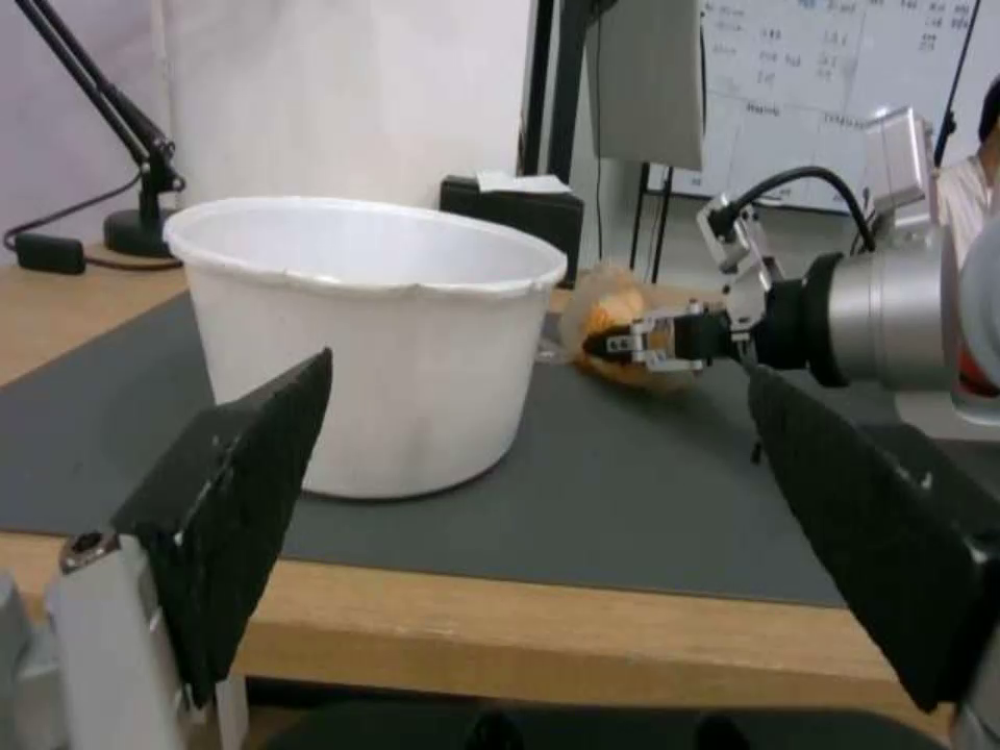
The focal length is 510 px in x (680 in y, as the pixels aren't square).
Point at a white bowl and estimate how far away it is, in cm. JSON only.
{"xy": [365, 333], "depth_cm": 22.3}
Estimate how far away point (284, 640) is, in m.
0.21
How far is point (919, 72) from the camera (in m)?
2.65
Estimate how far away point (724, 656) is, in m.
0.22
